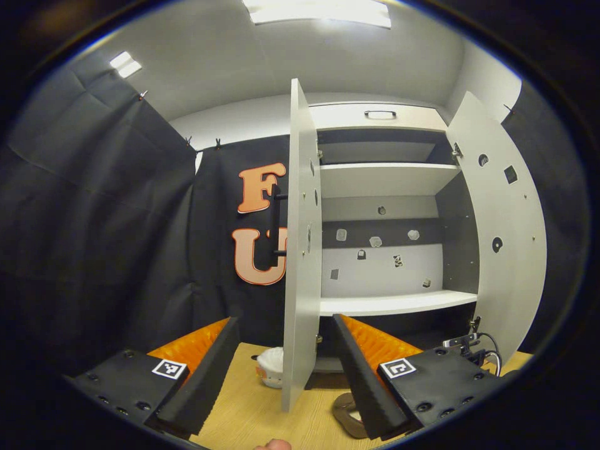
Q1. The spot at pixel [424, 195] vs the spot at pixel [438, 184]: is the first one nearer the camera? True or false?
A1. False.

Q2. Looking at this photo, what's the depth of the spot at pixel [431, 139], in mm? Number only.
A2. 611

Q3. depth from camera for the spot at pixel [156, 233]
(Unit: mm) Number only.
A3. 798

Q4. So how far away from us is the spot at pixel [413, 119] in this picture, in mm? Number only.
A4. 576

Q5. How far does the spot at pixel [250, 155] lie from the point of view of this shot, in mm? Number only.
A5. 1230

